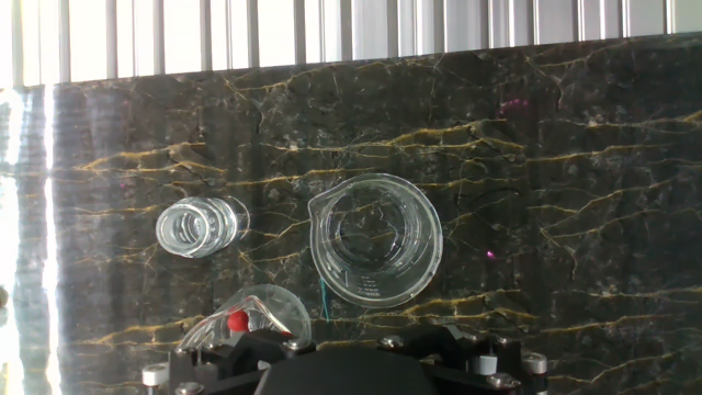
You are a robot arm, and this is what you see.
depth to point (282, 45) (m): 0.418
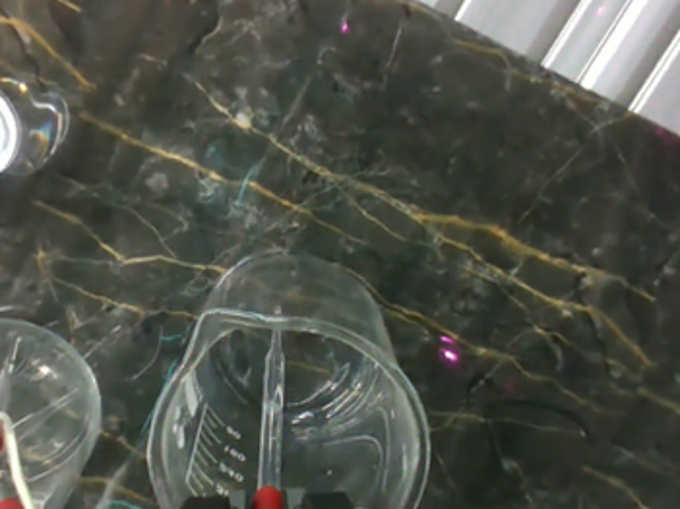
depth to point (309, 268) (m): 0.353
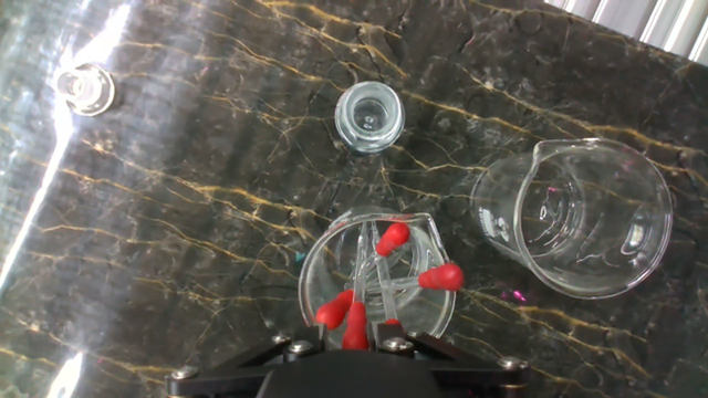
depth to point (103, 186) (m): 0.371
